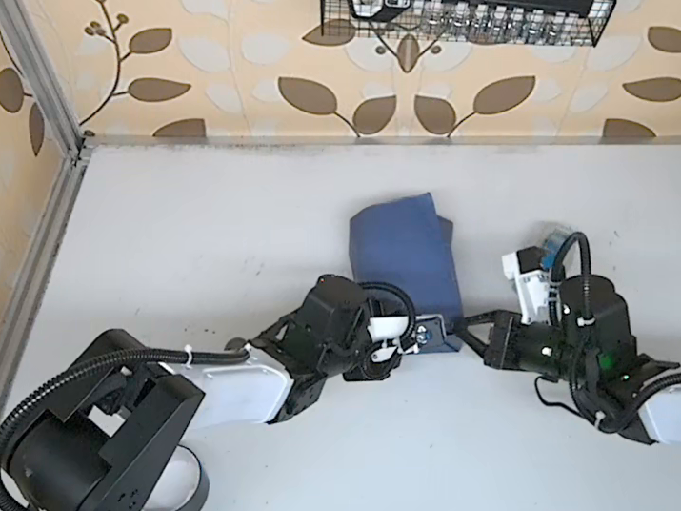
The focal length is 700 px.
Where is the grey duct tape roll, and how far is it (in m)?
(183, 495), 0.810 m
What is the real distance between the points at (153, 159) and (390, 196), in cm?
44.2
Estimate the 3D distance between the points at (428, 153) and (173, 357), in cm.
75.6
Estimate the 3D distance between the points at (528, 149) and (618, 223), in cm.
20.3
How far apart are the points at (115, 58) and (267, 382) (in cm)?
70.8
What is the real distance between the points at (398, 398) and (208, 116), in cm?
60.5
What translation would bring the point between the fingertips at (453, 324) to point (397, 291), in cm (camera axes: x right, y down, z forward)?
-7.5, -5.1, -7.9
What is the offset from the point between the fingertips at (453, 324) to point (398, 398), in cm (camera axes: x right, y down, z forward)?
-6.8, 10.5, 4.0
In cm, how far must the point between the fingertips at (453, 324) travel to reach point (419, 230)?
17.8
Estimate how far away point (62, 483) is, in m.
0.473
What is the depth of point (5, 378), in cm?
97.6
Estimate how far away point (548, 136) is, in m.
1.261
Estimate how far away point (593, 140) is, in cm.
126.5
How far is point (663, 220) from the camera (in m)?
1.118
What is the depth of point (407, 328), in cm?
79.3
